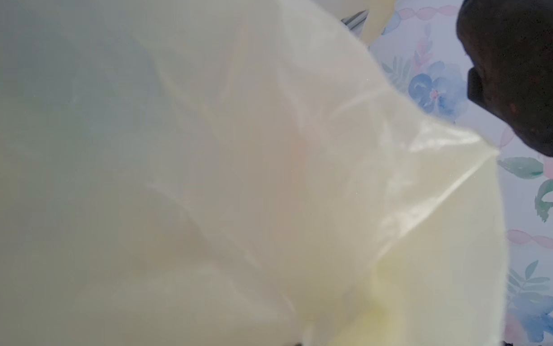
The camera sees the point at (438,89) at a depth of 74.1 centimetres.
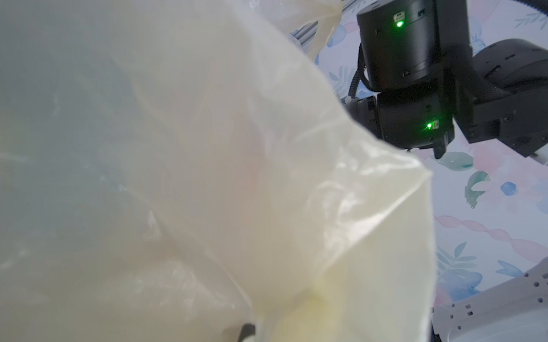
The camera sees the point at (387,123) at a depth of 24.3 centimetres.
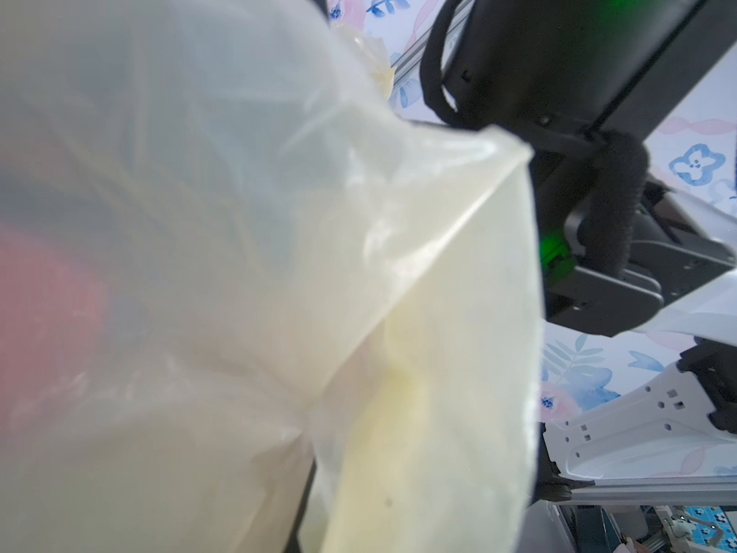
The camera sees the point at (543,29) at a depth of 9.3 centimetres.
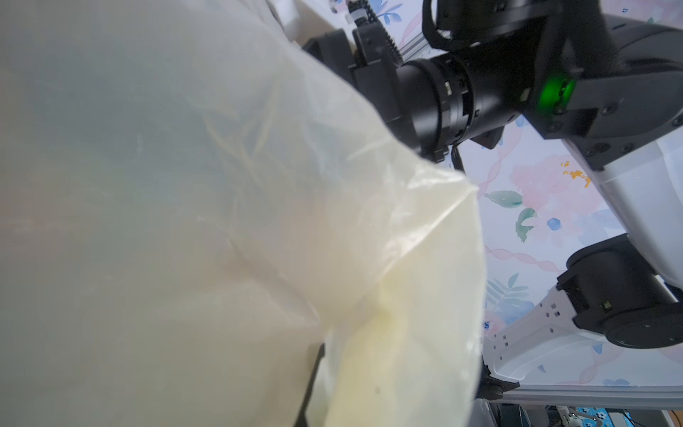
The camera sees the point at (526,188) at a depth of 65.5 centimetres.
